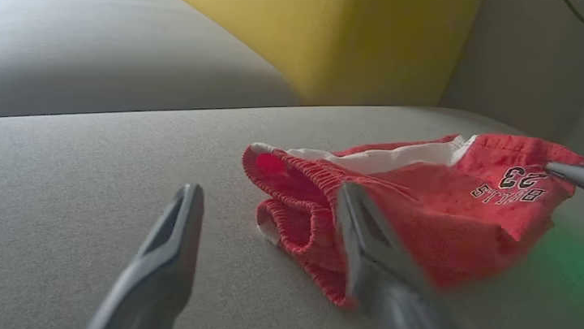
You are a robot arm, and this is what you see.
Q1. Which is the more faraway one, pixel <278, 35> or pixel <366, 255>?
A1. pixel <278, 35>

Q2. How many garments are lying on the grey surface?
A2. There is one garment.

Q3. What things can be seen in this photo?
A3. Red garment, gripper fingers, grey surface, yellow panel

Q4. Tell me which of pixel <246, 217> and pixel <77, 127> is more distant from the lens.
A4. pixel <77, 127>

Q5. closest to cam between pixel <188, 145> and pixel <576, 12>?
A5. pixel <188, 145>

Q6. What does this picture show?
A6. A red and white piece of clothing with an elastic band and printed lettering lies on a grey surface, with gripper fingers in front of it.

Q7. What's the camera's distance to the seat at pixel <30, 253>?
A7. 226 mm

